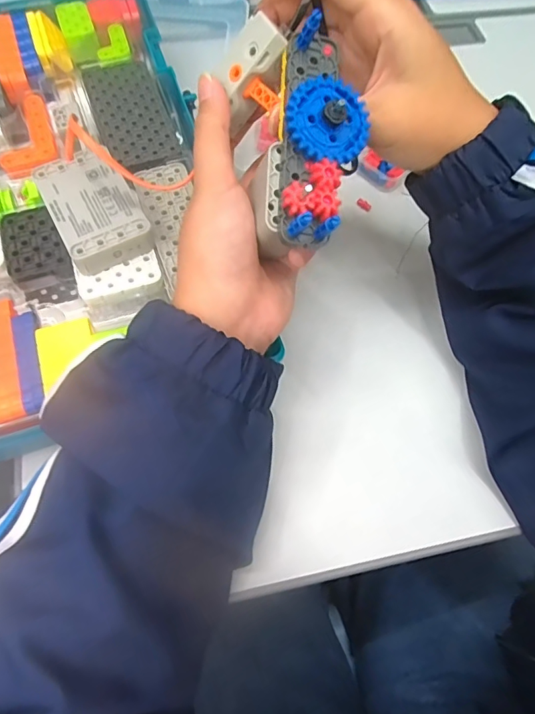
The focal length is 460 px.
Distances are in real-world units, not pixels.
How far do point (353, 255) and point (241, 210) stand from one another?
155mm

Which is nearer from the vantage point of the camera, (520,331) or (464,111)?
(464,111)

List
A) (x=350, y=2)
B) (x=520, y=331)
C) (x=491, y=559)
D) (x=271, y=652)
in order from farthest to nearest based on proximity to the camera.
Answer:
(x=491, y=559), (x=271, y=652), (x=520, y=331), (x=350, y=2)

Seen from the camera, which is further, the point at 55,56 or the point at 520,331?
the point at 55,56

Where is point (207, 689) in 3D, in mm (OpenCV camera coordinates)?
(-47, 260, 361)

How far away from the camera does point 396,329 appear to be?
33.5cm

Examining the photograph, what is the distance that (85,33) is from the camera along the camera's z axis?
0.37 metres

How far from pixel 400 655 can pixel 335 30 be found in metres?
0.46

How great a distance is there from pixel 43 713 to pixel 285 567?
0.444 feet

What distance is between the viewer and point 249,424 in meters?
0.22

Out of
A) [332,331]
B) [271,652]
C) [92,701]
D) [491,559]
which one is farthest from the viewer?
[491,559]

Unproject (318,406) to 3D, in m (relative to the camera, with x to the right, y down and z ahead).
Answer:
(0.034, 0.033, 0.312)

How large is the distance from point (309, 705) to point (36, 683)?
269 millimetres

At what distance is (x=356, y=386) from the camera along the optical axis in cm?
31.9

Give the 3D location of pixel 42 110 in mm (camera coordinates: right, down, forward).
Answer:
(-164, -180, 333)

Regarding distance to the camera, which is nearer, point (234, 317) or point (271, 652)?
point (234, 317)

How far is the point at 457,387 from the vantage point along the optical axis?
316 mm

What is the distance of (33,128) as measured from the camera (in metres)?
0.33

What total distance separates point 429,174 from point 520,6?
48.0 centimetres

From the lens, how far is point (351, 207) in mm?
379

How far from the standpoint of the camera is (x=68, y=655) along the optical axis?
0.18 metres

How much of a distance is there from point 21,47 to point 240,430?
1.154 ft

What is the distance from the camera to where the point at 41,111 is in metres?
0.33
